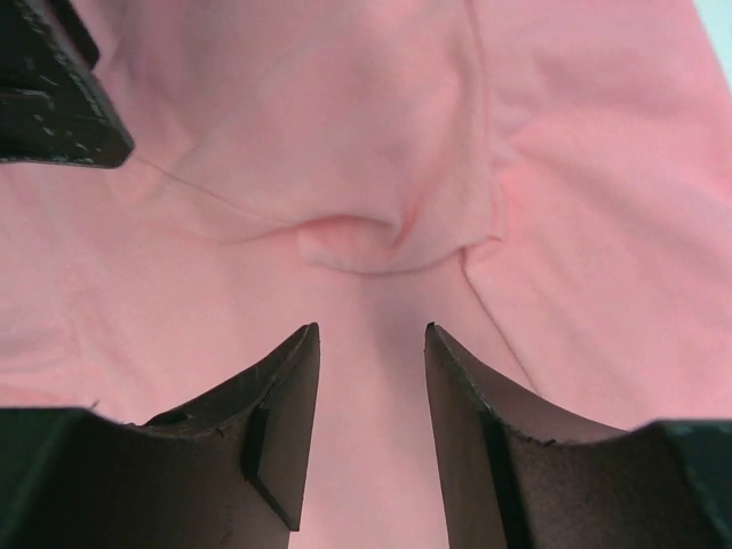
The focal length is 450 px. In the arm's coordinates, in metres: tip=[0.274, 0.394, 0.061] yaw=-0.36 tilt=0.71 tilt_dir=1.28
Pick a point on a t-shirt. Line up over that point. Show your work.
T-shirt: pixel (366, 235)
Where the gripper would land: (378, 303)
Gap right in the image ≈ -0.005 m
Gap up in the image ≈ 0.030 m
Image right, in the arm's axes = (cos(yaw), sin(yaw)) = (cos(-0.36), sin(-0.36)) = (0.936, -0.352)
Image up, in the arm's axes = (-sin(yaw), cos(yaw)) = (0.352, 0.936)
Move = gap right × image right + gap up × image up = -0.005 × (0.936, -0.352) + 0.030 × (0.352, 0.936) = (0.006, 0.030) m
New position = tip + move = (0.274, 0.394) + (0.006, 0.030) = (0.280, 0.424) m
Length of the move = √(0.006² + 0.030²) = 0.031 m
Lined up to begin with (within 0.02 m)? 0.031 ≥ 0.02, so no
